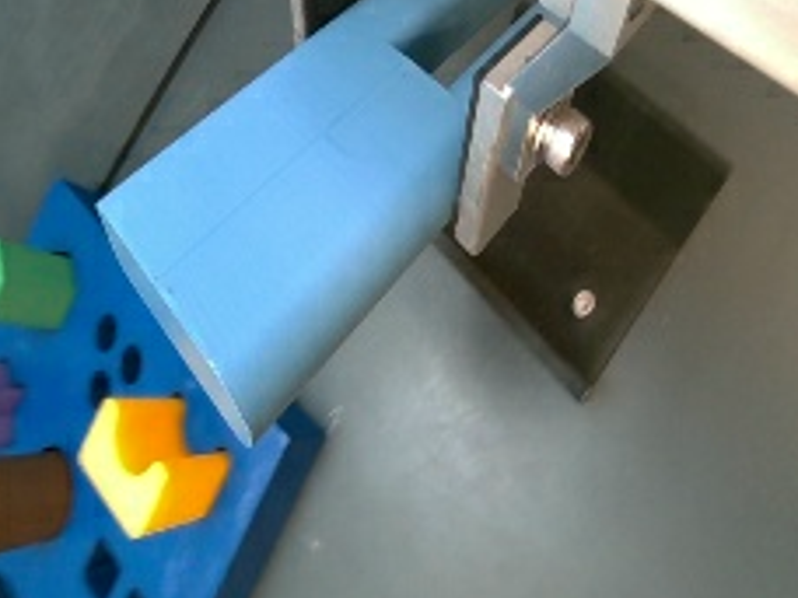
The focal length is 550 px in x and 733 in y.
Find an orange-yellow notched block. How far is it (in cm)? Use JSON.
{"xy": [138, 452], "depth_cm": 27.9}
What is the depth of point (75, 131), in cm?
40.9
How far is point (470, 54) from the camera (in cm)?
33.9
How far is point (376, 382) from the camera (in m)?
0.329
